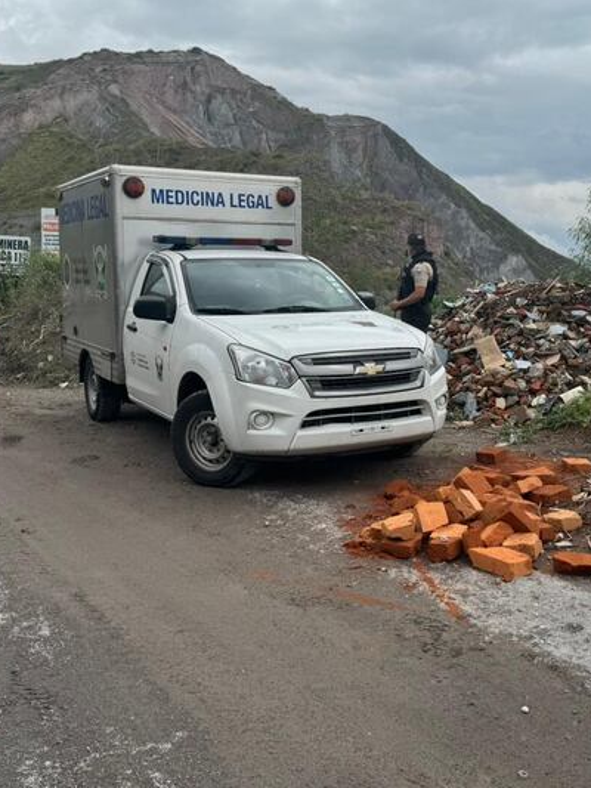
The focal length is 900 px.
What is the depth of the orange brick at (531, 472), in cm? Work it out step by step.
Endpoints: (510, 474), (557, 478)
Actual size ≈ 35.2 cm
Apparent size = sqrt((557 - 510)^2 + (478 - 474)^2) = 47 px
Distance = focal length * actual size / apparent size = 900 * 35.2 / 47 = 674.0 cm
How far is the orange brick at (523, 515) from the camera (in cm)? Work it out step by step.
Endpoints: (508, 502), (540, 532)
Actual size ≈ 26.6 cm
Apparent size = sqrt((540 - 508)^2 + (532 - 502)^2) = 44 px
Distance = focal length * actual size / apparent size = 900 * 26.6 / 44 = 544.1 cm
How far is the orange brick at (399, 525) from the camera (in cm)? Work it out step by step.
Endpoints: (379, 525), (418, 525)
Actual size ≈ 23.6 cm
Apparent size = 418 - 379 = 39 px
Distance = focal length * actual size / apparent size = 900 * 23.6 / 39 = 544.6 cm
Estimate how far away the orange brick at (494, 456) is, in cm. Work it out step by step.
Endpoints: (475, 453), (510, 453)
Actual size ≈ 29.1 cm
Apparent size = 510 - 475 = 35 px
Distance = focal length * actual size / apparent size = 900 * 29.1 / 35 = 748.3 cm
